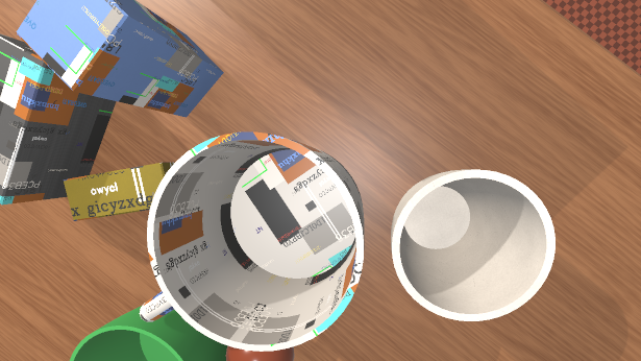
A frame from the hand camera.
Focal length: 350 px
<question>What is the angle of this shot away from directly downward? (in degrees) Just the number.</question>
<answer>9</answer>
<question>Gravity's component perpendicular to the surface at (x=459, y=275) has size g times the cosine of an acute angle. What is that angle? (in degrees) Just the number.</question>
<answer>83</answer>
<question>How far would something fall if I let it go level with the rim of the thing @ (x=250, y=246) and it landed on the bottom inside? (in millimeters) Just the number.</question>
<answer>77</answer>
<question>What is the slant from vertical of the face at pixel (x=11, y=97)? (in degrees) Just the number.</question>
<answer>90</answer>
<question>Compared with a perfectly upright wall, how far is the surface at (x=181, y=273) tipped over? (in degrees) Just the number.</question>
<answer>1</answer>
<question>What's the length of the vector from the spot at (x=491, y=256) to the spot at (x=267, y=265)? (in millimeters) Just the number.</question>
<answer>125</answer>
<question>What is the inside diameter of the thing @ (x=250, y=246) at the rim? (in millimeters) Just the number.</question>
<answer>81</answer>
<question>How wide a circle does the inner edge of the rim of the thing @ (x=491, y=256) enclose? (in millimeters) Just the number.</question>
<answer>52</answer>
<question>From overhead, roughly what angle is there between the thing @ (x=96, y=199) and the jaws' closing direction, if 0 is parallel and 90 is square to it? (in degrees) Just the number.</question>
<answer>9</answer>
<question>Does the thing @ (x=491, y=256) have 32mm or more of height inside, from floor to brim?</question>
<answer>yes</answer>
